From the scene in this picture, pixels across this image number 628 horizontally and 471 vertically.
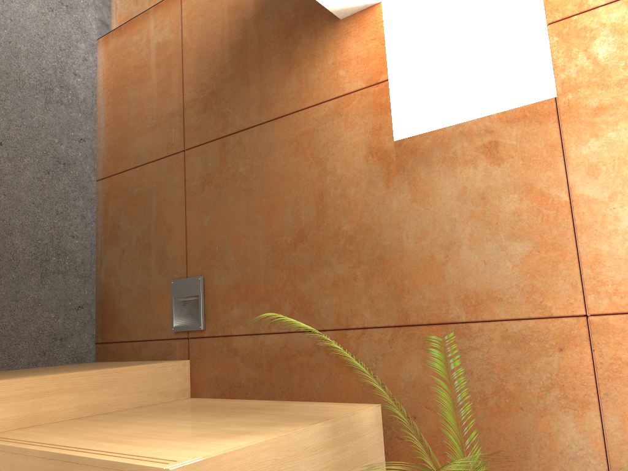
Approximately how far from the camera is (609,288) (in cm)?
165

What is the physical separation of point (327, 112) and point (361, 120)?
0.60ft

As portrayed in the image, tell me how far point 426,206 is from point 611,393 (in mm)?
846

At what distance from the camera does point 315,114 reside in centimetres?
237

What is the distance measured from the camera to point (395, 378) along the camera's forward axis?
2026 millimetres

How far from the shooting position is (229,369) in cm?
252

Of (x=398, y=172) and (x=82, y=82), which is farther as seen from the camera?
(x=82, y=82)

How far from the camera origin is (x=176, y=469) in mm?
1256

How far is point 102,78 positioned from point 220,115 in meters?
1.14

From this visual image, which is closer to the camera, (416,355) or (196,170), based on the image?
(416,355)

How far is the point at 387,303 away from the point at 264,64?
1290mm

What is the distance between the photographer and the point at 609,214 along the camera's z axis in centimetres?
167

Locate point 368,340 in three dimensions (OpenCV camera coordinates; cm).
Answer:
(21, 41, 211)

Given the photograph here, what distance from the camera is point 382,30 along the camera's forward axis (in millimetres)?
2213

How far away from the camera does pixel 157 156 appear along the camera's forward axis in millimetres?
2983

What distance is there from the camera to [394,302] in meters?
2.06

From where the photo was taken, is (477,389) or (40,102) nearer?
(477,389)

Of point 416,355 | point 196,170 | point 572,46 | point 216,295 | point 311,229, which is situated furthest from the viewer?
point 196,170

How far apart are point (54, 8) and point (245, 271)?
2.09 metres

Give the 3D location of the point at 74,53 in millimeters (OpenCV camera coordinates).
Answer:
(-1459, -1108, 3314)

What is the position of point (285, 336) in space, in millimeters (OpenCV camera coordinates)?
(-123, 438, 2345)

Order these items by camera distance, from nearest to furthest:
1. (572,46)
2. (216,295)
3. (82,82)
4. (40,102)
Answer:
(572,46)
(216,295)
(40,102)
(82,82)

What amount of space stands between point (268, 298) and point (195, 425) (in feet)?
2.35
